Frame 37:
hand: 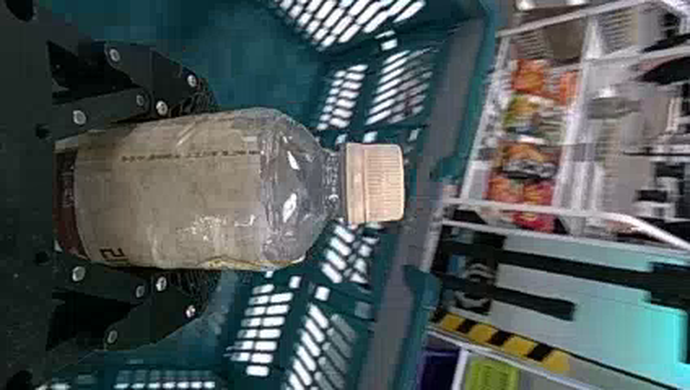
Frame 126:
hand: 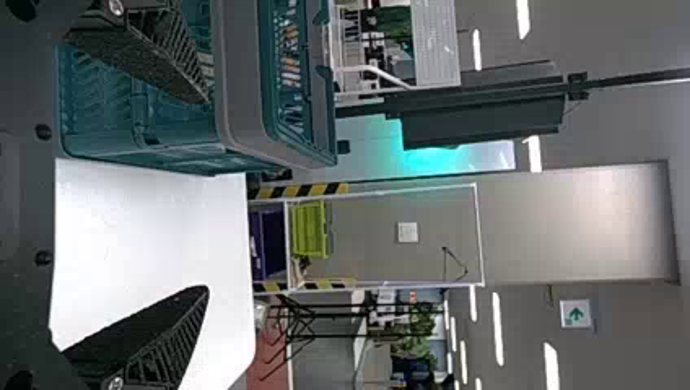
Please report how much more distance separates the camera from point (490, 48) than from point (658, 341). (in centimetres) ~294.6 cm
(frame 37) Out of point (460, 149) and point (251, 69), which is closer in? Point (460, 149)
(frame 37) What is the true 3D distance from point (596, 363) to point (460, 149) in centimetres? ~181.0 cm
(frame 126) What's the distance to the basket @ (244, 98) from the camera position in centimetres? ~32.8 cm
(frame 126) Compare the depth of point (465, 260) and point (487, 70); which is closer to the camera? Point (487, 70)
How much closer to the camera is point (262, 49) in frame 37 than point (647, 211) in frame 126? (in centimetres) 166.0 cm
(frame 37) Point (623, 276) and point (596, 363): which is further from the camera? Point (596, 363)
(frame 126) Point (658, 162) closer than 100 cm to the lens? No
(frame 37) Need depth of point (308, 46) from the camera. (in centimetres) ~46.8 cm
